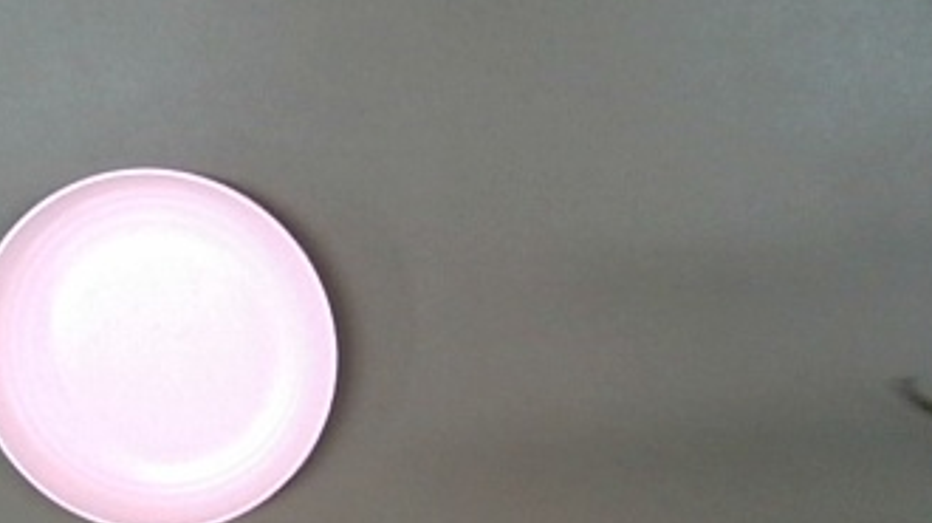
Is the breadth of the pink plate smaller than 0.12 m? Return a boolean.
false

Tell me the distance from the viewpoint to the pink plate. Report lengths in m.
0.605 m

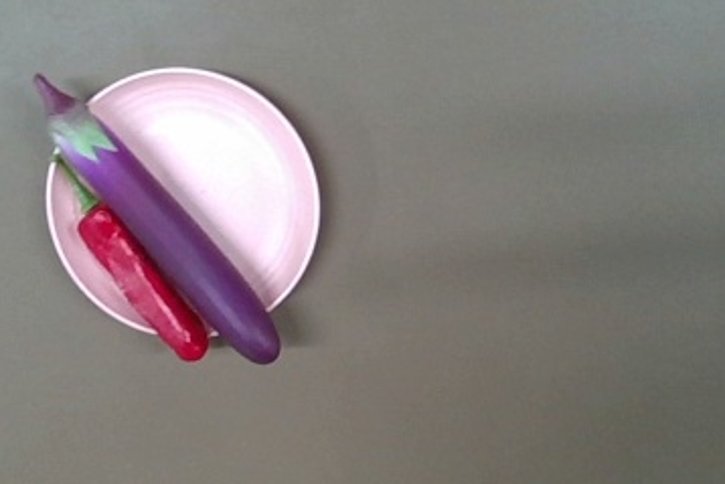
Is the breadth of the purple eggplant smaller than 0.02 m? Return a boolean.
false

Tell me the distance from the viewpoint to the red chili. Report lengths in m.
0.560 m

